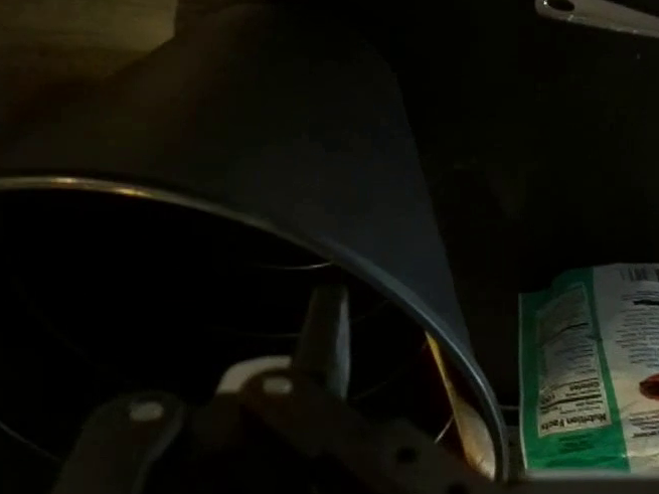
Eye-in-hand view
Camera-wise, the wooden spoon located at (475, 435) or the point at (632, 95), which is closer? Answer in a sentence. It's the wooden spoon located at (475, 435).
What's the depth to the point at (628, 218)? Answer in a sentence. It's roughly 0.518 m from the lens.
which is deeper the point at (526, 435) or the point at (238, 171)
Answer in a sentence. I'd go with the point at (526, 435).
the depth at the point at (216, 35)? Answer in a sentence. Its depth is about 0.385 m.
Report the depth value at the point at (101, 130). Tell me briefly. Estimated at 0.243 m.
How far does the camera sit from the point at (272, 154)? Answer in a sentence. Its depth is about 0.247 m.
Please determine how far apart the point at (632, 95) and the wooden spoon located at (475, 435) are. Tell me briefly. About 0.288 m apart.
